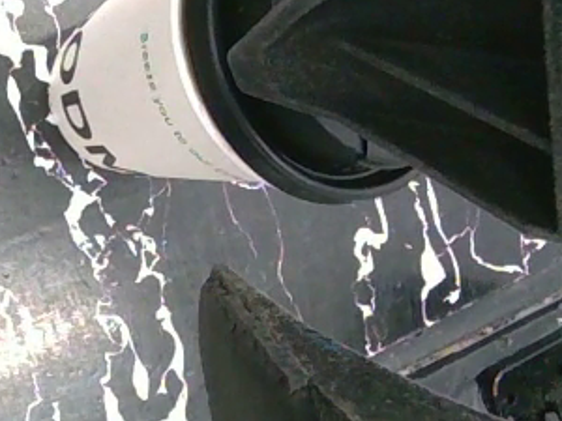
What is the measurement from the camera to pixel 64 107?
28.0 cm

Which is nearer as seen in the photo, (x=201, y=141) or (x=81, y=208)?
(x=201, y=141)

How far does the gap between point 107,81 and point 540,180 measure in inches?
5.25

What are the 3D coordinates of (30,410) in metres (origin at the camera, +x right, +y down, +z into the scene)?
(-0.090, 0.073, 0.285)

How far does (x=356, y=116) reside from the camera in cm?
17.3

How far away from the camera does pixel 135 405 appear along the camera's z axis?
0.313 metres

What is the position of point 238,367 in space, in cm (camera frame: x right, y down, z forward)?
(-0.6, 2.2, 11.5)

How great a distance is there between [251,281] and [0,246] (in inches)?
4.44

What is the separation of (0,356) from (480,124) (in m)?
0.192

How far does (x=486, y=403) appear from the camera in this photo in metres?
0.440

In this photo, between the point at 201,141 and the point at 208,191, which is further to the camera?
the point at 208,191

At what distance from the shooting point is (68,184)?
0.296 meters

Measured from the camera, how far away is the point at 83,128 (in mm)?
271

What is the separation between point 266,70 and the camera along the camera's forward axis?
7.00 inches

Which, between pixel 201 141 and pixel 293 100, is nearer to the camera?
pixel 293 100

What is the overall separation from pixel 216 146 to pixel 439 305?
0.238 metres

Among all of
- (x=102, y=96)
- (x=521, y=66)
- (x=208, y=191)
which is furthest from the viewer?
(x=208, y=191)

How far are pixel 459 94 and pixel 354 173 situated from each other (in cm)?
7.2

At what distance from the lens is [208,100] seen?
19.9cm

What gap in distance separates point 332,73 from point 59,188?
0.514 ft

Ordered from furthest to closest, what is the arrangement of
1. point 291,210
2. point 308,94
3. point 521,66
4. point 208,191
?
point 291,210, point 208,191, point 308,94, point 521,66

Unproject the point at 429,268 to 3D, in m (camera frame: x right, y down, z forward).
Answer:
(0.068, 0.027, 0.417)

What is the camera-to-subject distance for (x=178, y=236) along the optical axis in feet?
1.073
